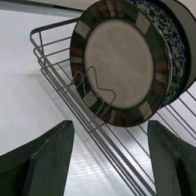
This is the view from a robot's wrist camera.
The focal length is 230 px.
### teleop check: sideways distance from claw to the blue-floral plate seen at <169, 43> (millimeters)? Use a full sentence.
With respect to the gripper tips, the lateral displacement of the blue-floral plate seen at <169, 43> is 88 mm right.

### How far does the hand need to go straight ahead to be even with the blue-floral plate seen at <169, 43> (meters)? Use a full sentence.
Along the gripper's pointing direction, the blue-floral plate seen at <169, 43> lies ahead of the fingertips by 0.219 m.

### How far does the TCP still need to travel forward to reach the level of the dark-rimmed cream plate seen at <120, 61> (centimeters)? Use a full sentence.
In the gripper's forward direction, the gap from the tips to the dark-rimmed cream plate seen at <120, 61> measures 22.1 cm.

